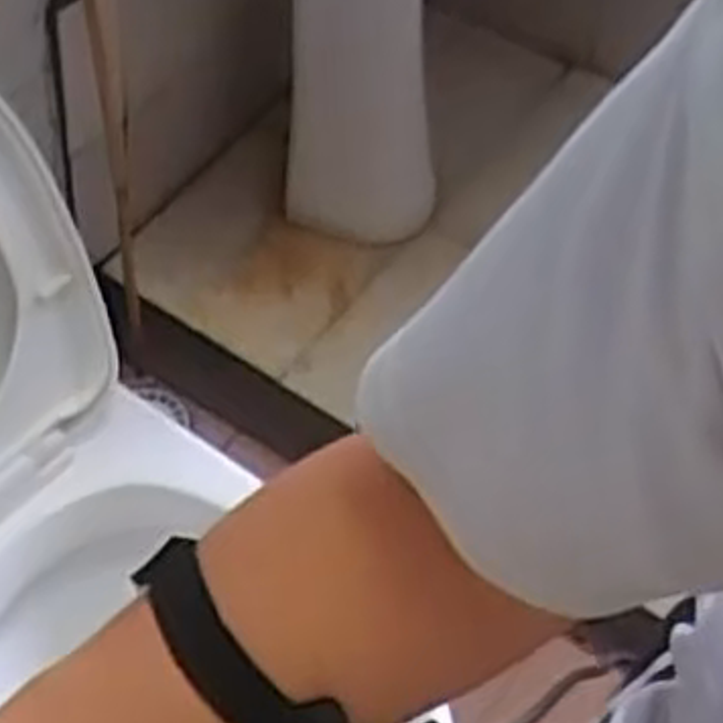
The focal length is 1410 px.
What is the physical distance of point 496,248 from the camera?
0.367 m

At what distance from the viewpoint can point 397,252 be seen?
174.8cm

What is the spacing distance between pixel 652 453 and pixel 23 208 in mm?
777

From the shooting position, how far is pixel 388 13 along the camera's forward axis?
1.600m

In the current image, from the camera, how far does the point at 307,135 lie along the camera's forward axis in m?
1.630

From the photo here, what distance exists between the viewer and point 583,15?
195.9 cm

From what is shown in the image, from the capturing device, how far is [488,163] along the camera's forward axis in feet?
5.811

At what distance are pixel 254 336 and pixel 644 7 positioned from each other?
2.392ft

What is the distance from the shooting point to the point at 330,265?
174.5 cm

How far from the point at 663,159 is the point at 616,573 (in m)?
0.142

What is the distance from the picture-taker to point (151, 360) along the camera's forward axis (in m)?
1.664

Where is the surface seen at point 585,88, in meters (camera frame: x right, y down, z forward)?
(0.291, -0.358, 1.847)

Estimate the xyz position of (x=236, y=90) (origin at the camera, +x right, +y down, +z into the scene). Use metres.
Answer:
(-0.149, -0.323, 1.656)

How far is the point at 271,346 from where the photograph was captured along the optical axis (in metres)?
1.727

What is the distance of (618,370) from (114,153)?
1.322 meters

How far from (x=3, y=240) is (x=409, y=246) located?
0.775 metres

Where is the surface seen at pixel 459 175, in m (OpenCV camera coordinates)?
(0.121, -0.232, 1.755)
